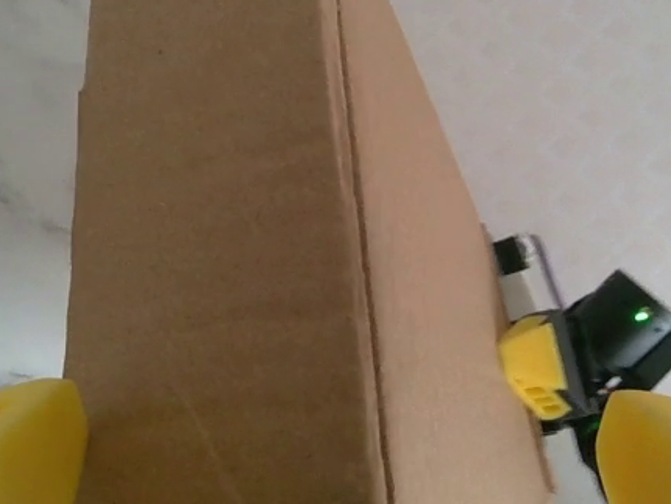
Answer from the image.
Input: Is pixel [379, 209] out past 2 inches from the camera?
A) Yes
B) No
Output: A) Yes
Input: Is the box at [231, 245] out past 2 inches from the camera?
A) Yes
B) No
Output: A) Yes
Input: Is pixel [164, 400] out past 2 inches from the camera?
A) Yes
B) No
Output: A) Yes
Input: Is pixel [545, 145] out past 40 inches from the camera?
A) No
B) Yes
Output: A) No
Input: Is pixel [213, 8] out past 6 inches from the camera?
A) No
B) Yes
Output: A) No
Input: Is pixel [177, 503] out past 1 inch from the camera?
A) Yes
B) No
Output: A) Yes
